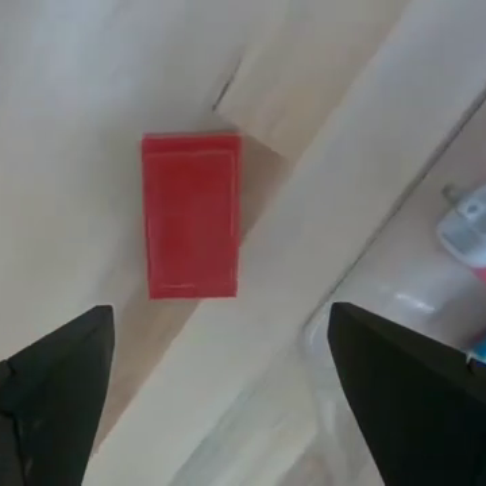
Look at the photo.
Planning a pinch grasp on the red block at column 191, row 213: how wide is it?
1.4 inches
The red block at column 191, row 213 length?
2.6 inches
